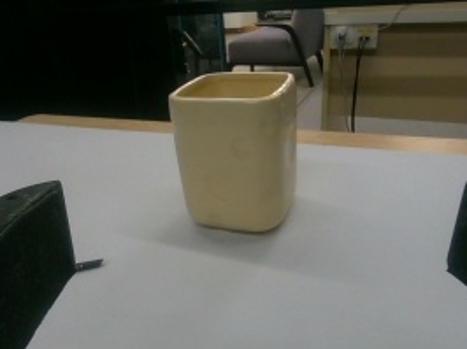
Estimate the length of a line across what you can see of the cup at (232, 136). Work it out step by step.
Physical size ≈ 13.4 cm
Endpoints: (232, 72), (232, 228)
Size in the image = 228 - 72 = 156 px
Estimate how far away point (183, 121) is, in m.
0.273
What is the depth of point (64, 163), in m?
0.472
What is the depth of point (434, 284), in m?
0.236
